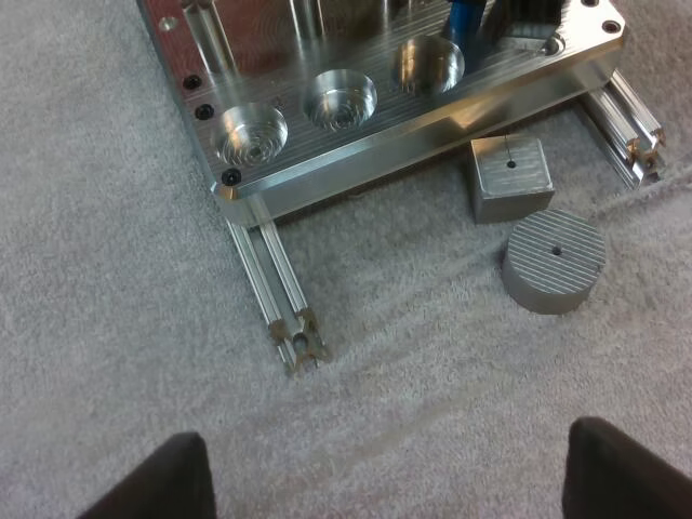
the spot at pixel 667,40–the spot at pixel 161,50 distance (centimetres) ... 31.7
camera range to the spot at pixel 668,369 (centimetres) ... 34.1
the spot at pixel 90,161 distance to camera (centimetres) ... 41.8
the spot at pixel 161,50 range from camera (centimetres) ... 37.7
distance the spot at pixel 668,369 to the spot at pixel 90,161 (centimetres) ... 35.8
camera range to the spot at pixel 344,150 (centimetres) ... 34.4
